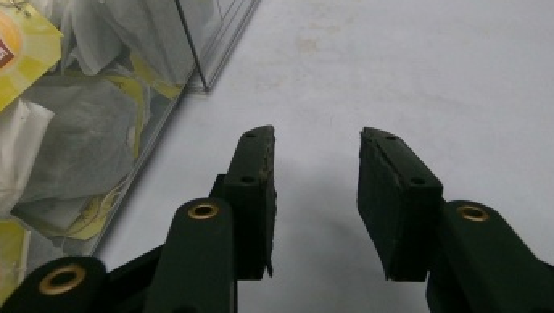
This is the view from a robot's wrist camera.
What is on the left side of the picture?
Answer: a clear container holding tea bags
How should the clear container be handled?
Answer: Grip it gently by a wall and keep it level so nothing spills out.
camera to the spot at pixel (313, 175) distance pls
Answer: about 0.134 metres
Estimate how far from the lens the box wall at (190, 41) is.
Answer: about 0.137 metres
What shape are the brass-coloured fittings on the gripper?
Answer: round, like rings
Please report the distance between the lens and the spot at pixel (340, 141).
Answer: about 0.142 metres
